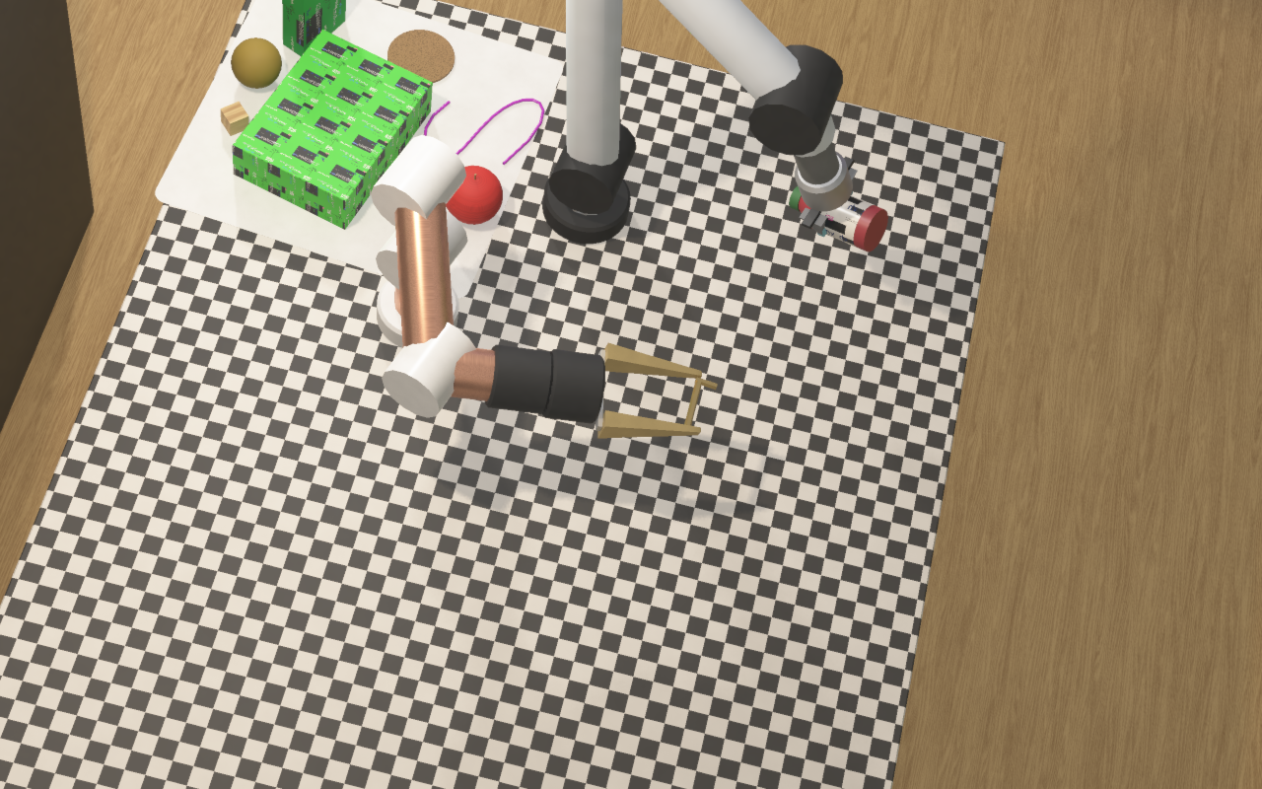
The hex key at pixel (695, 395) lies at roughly 2.85 metres from the camera.
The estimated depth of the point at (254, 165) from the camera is 3.09 metres.
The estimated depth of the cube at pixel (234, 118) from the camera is 3.15 metres.
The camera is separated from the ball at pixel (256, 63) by 3.16 metres.
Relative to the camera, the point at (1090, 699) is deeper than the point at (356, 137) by 0.62 metres.
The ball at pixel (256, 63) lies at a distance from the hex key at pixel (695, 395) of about 0.77 metres.
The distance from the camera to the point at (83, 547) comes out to 2.84 metres.
